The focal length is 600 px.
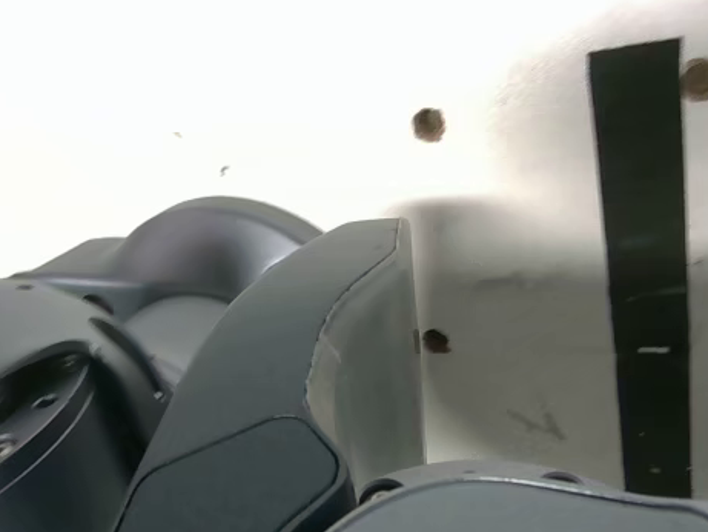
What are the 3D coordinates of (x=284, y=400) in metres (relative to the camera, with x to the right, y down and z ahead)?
(-0.009, 0.017, 0.076)

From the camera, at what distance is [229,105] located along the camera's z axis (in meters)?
0.173

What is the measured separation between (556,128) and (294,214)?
0.260 ft

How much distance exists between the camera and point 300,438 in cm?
7.1

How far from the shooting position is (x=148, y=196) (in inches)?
7.82

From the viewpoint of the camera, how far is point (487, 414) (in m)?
0.189

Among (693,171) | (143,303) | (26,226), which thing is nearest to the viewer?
(693,171)

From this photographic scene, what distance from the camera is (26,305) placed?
0.400 feet

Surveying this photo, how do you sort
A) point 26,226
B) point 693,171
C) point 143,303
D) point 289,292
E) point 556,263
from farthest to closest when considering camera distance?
point 26,226
point 143,303
point 556,263
point 693,171
point 289,292

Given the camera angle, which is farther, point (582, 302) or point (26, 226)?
point (26, 226)

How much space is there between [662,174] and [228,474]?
0.400 feet

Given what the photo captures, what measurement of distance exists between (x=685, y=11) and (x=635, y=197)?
0.140 feet

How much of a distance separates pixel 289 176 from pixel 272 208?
0.012 m

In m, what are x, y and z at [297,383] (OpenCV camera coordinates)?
(-0.007, 0.015, 0.078)

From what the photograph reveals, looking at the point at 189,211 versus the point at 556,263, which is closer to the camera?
the point at 556,263

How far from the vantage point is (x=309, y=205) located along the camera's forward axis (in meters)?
0.178

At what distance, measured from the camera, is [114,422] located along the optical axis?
4.44 inches

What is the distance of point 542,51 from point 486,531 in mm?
116

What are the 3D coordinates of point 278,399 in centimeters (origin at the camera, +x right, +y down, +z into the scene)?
(-0.9, 1.7, 7.6)

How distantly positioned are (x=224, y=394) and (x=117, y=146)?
0.140 metres

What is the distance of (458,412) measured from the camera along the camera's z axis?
19.2 centimetres

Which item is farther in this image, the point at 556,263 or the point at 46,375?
the point at 556,263

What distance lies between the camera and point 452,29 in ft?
0.468
